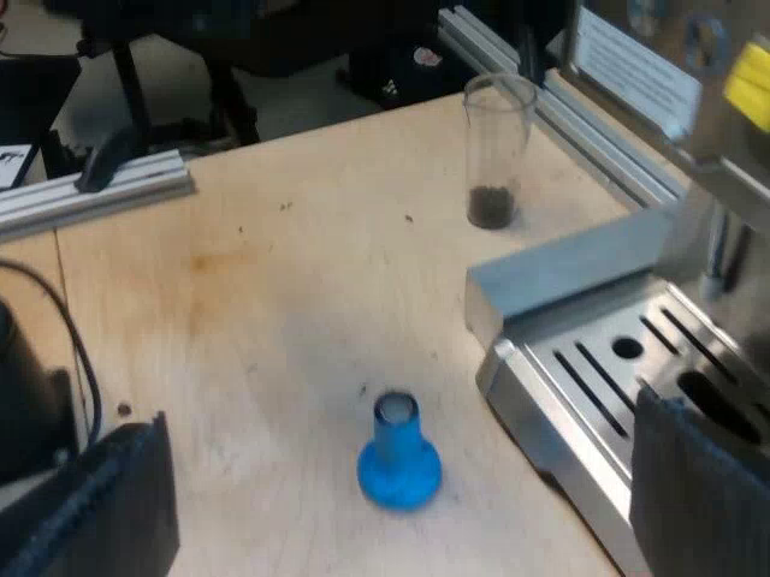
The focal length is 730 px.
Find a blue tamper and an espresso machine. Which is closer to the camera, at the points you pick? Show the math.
Blue tamper: at (400, 457), depth: about 40.6 cm
Espresso machine: at (674, 108), depth: about 26.7 cm
Comparison: 26.7 < 40.6
Answer: espresso machine
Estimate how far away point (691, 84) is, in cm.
25.5
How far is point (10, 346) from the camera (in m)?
0.399
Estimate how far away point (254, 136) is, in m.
1.242
